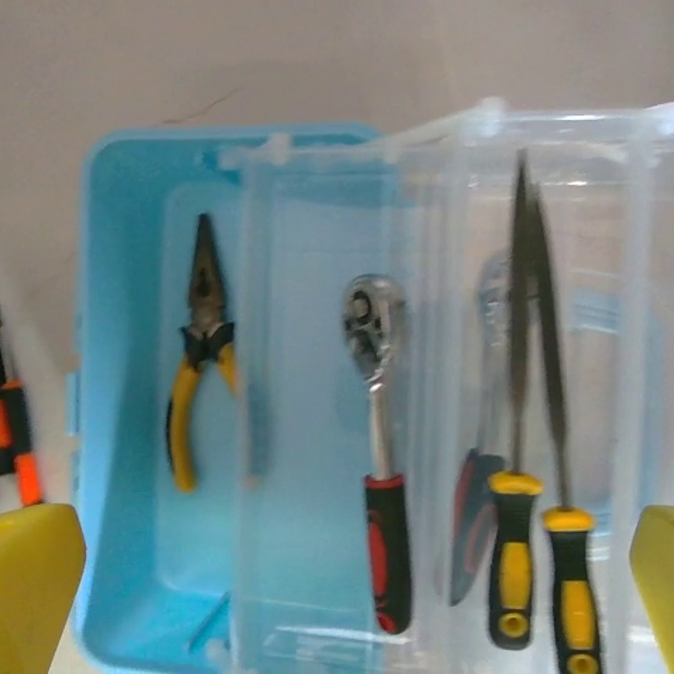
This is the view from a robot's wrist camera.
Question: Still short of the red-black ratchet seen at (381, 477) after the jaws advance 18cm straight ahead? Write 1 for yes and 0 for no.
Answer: 0

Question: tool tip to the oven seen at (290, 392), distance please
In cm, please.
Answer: Can't see any oven.

